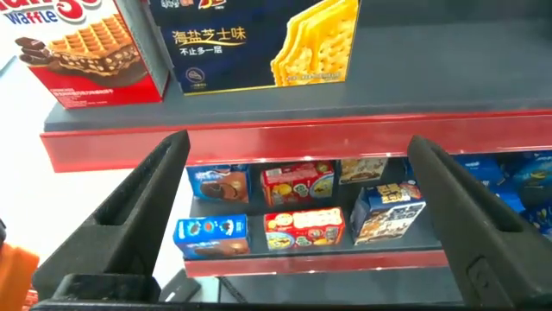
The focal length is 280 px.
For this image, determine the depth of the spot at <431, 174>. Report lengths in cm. about 10.9 centimeters
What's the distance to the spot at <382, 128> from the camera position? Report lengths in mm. about 268 millimeters
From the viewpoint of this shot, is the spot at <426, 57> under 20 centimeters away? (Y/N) N
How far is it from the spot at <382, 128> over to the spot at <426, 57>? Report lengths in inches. about 4.7 inches
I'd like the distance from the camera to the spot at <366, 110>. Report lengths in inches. about 10.4 inches
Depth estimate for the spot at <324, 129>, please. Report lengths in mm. about 266 millimeters
